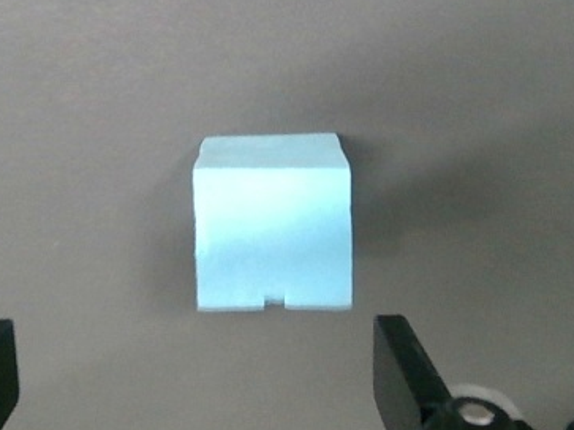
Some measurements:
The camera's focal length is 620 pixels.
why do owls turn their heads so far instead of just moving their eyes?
Their eyes are fixed in their sockets, so they have to turn their heads to look around.
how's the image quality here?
Soft and a bit grainy
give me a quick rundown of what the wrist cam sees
A light blue, boxy object with a small notch in its lower edge sits on a plain grey surface. Dark gripper parts poke in at the bottom left and bottom right, and there are soft shadows around the object.
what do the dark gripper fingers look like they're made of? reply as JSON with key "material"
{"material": "probably black plastic"}
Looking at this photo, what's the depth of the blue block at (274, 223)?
The blue block at (274, 223) sits 226mm from the camera.
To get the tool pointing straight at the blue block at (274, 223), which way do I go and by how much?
Lining up the fingers on the blue block at (274, 223) means moving them 24mm to the right and 20mm up.
